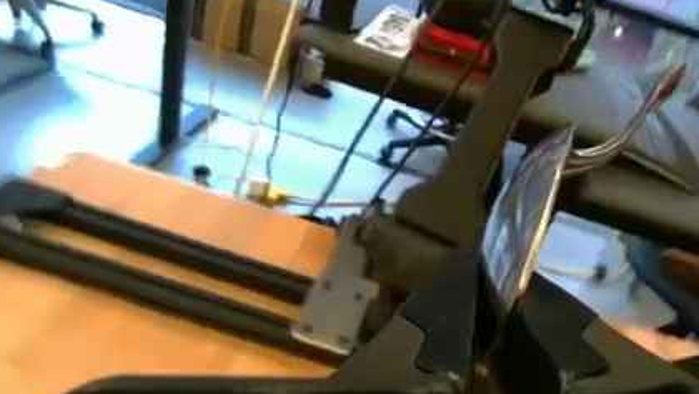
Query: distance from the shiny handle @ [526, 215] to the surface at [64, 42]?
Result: 3.239 meters
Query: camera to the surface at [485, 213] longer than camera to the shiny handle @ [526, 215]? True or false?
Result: True
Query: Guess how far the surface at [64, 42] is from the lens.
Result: 2.867 meters
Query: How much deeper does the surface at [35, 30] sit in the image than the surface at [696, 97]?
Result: 1.629 meters
